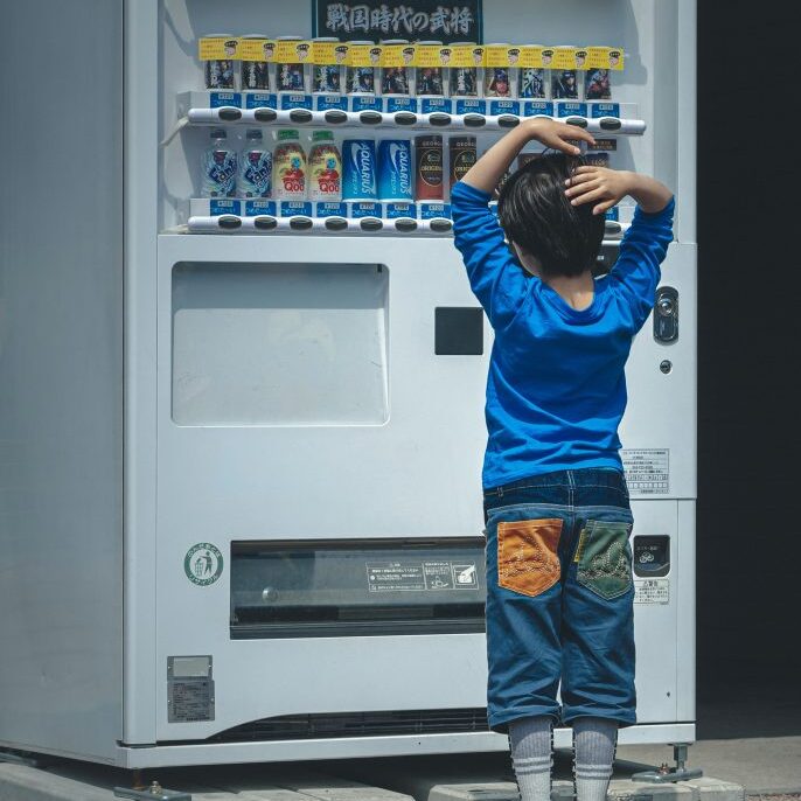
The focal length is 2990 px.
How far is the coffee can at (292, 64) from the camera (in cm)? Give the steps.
Edge pixels: (292, 37), (292, 92)
Physical span ≈ 14.9 cm
Span in pixels = 92 - 37 = 55 px
Distance = focal length * physical span / span in pixels = 2990 * 14.9 / 55 = 810.0 cm
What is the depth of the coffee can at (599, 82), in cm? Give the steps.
Edge pixels: (597, 68), (597, 100)
Physical span ≈ 9.0 cm
Span in pixels = 100 - 68 = 32 px
Distance = focal length * physical span / span in pixels = 2990 * 9.0 / 32 = 840.9 cm
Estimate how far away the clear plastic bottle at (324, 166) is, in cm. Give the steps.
Edge pixels: (324, 130), (324, 202)
Physical span ≈ 19.5 cm
Span in pixels = 202 - 130 = 72 px
Distance = focal length * physical span / span in pixels = 2990 * 19.5 / 72 = 809.8 cm
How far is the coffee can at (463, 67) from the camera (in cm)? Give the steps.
Edge pixels: (466, 43), (464, 97)
Physical span ≈ 14.8 cm
Span in pixels = sqrt((466 - 464)^2 + (97 - 43)^2) = 54 px
Distance = focal length * physical span / span in pixels = 2990 * 14.8 / 54 = 819.5 cm
